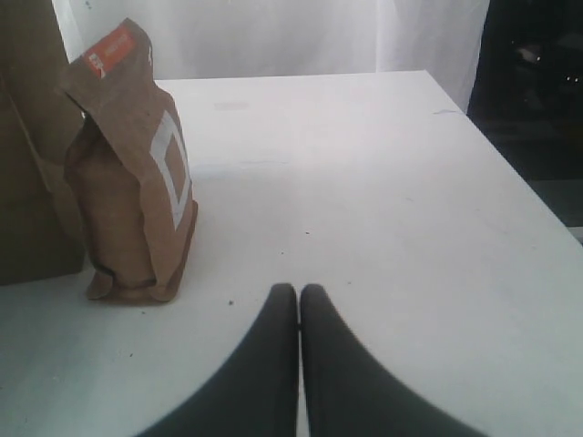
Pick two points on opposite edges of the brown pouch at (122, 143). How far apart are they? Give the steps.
Real size ≈ 18.3 cm
Edges: (103, 38), (151, 297)
Size in pixels = √((151 − 103)² + (297 − 38)²) = 263 px
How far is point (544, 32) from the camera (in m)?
1.51
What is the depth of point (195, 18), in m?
0.74
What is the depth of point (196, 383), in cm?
28.4
